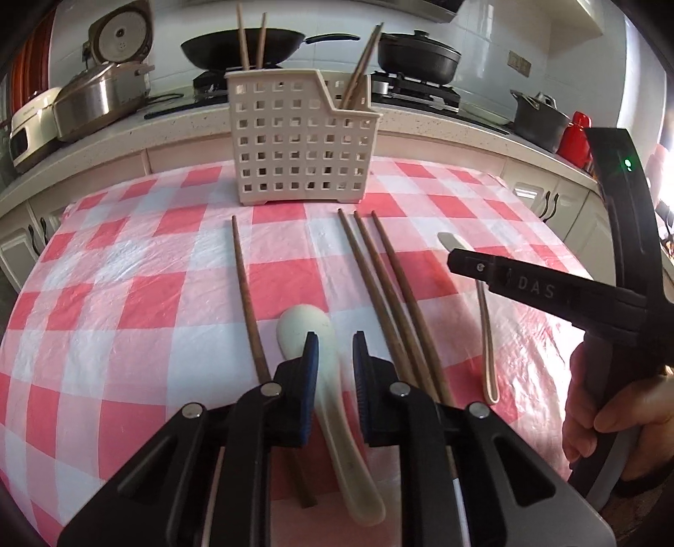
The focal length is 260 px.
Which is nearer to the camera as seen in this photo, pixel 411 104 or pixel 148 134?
pixel 148 134

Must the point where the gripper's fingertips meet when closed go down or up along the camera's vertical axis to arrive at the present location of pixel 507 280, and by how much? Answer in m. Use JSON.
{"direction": "up", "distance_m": 0.033}

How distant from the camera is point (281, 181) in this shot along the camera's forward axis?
0.258 meters

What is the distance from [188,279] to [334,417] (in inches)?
6.14

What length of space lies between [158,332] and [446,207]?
345 mm

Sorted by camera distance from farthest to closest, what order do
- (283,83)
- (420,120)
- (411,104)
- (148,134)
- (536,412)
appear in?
(411,104) > (420,120) > (148,134) > (283,83) > (536,412)

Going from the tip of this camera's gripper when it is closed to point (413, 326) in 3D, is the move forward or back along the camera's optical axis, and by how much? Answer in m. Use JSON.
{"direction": "forward", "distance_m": 0.048}

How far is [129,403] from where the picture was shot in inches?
4.40

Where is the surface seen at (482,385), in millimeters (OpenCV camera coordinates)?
(100, 74, 146)

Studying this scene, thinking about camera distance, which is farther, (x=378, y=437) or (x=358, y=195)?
(x=358, y=195)

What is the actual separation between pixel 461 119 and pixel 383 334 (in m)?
0.533

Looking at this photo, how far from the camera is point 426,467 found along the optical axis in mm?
47

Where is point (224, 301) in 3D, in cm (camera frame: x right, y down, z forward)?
(-8.2, 1.8, 17.9)

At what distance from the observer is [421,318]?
17.9 cm

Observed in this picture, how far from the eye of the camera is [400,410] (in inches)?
2.86

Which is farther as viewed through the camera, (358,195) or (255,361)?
(358,195)

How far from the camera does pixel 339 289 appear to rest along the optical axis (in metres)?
0.197

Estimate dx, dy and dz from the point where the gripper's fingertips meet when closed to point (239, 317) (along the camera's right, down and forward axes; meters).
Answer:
(-0.067, -0.007, 0.040)

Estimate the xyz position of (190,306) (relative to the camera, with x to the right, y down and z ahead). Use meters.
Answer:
(-0.109, 0.022, 0.172)

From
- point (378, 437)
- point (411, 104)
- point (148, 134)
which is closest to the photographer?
point (378, 437)

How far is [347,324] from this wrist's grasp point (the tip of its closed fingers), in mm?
46

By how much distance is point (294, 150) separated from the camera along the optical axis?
23.4 cm

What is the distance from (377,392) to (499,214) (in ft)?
1.200

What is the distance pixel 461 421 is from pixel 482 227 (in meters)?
0.290

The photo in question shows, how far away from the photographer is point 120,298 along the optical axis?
167 millimetres

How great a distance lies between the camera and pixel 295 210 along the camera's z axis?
0.272m

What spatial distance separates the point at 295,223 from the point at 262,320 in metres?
0.117
